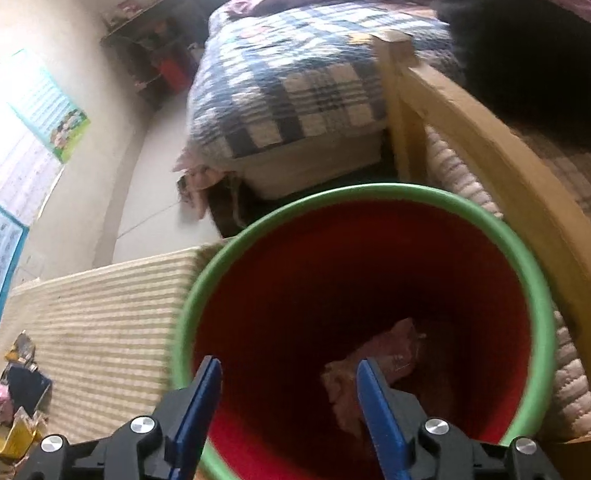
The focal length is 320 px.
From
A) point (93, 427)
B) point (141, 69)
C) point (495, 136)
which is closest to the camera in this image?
point (495, 136)

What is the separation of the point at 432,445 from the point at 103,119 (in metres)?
1.902

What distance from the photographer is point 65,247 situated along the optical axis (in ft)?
3.118

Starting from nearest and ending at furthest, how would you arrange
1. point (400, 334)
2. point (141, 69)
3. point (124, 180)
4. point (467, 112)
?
1. point (467, 112)
2. point (400, 334)
3. point (124, 180)
4. point (141, 69)

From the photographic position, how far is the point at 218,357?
0.238 meters

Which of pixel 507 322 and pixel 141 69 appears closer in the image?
pixel 507 322

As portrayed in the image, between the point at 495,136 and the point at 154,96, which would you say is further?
the point at 154,96

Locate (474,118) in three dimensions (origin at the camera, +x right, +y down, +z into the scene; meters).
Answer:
(0.119, -0.086, 0.181)

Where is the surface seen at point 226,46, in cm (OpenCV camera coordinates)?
(-14.6, -43.4, 60.3)

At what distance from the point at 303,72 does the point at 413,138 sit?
0.161 metres

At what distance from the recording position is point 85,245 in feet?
3.481

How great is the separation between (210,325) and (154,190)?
126.5 cm

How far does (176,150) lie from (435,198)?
1510 millimetres

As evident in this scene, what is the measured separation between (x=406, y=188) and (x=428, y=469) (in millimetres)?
203

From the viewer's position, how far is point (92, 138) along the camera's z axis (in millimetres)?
1304

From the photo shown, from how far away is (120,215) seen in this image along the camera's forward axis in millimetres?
1342

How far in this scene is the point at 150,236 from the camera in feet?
3.748

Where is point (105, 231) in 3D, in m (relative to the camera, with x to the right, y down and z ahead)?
(-0.812, -0.060, 1.208)

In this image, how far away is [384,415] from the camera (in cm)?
8.1

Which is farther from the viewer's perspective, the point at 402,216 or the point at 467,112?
the point at 402,216

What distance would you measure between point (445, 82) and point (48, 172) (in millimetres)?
1317

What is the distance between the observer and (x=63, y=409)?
0.838 feet

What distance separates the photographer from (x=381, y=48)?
26.8 cm
